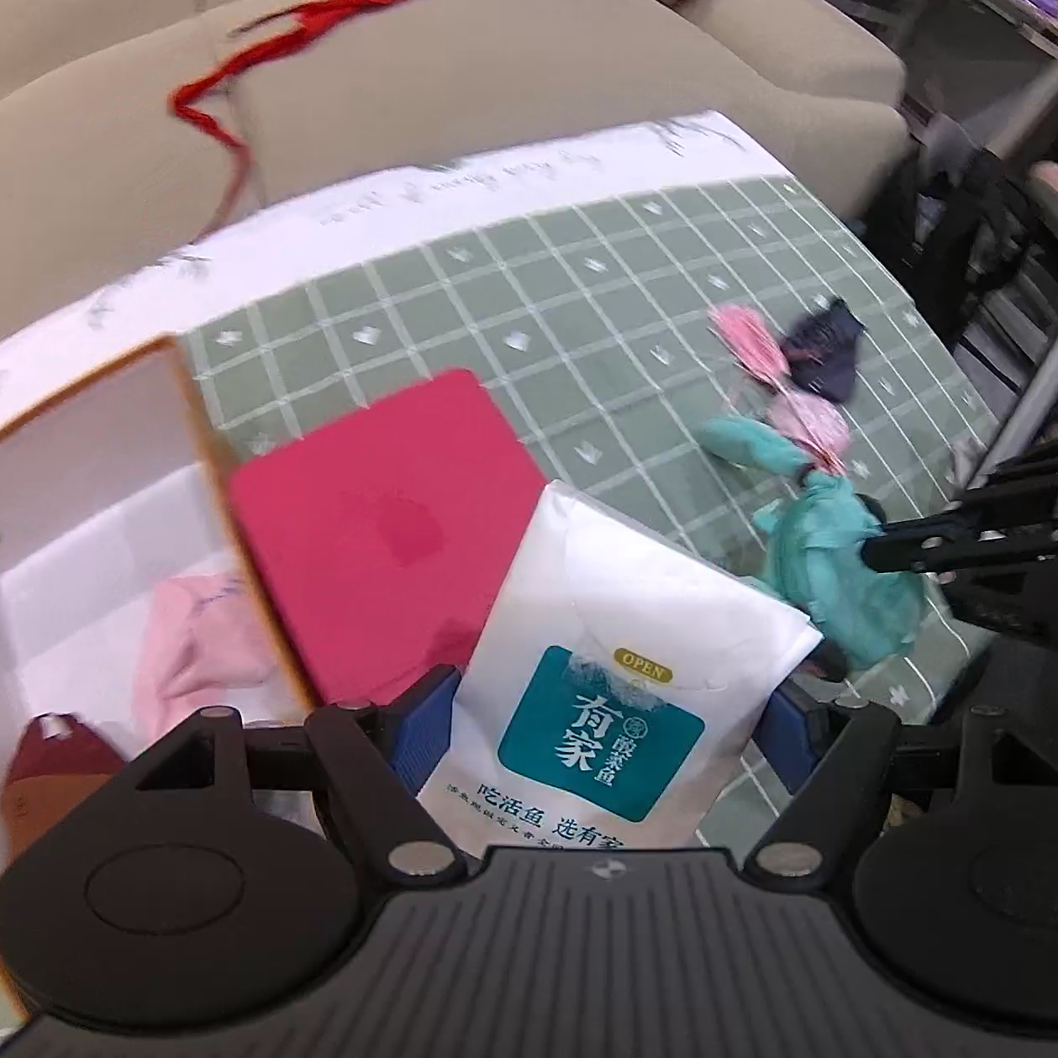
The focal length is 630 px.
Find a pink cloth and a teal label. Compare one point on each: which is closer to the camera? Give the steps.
Pink cloth: at (206, 642), depth: about 27.2 cm
Teal label: at (588, 734), depth: about 12.2 cm
Comparison: 12.2 < 27.2
Closer: teal label
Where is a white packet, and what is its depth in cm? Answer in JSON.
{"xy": [626, 669], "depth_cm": 11.9}
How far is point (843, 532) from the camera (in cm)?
27.3
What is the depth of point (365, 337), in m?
0.389
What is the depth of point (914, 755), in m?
0.080
